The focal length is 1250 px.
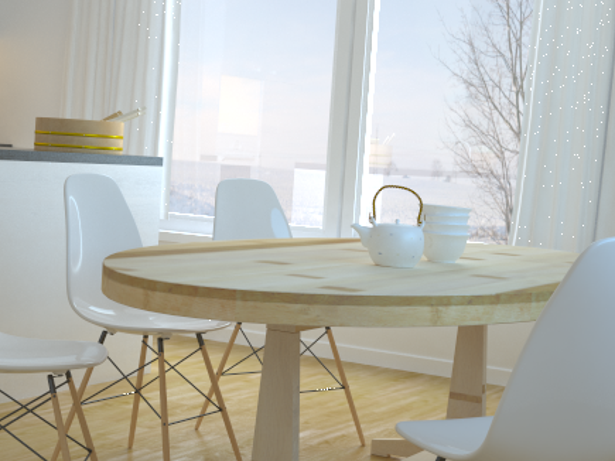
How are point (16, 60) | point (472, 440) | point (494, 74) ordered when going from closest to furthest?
point (472, 440)
point (494, 74)
point (16, 60)

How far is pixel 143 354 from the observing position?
398 centimetres

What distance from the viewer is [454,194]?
5.98 metres

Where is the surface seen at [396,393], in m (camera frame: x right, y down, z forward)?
(0.38, 0.70, 5.41)

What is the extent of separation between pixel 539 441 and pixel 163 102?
462cm

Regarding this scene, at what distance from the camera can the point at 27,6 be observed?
23.3 feet

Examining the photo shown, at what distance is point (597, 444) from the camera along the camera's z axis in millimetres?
2299

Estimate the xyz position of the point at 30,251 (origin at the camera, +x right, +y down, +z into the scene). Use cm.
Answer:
(-105, 8, 472)

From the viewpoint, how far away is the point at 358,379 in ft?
18.6

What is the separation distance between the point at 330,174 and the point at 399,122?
44 centimetres

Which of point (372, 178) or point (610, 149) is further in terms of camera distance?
point (372, 178)

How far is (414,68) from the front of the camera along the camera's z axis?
6.07 metres

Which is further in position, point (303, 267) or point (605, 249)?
point (303, 267)

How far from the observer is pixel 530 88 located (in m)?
5.67

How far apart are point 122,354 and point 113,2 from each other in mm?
2282

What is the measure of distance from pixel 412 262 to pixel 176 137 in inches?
145

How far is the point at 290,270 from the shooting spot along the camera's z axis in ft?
9.71

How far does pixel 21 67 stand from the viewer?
7.14 metres

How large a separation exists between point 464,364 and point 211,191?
2.86 meters

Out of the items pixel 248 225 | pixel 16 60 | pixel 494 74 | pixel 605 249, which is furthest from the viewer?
pixel 16 60

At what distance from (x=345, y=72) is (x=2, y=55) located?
2216 mm

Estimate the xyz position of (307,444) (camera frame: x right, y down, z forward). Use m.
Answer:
(0.00, 0.74, 4.34)

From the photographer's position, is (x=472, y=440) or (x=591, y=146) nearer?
(x=472, y=440)
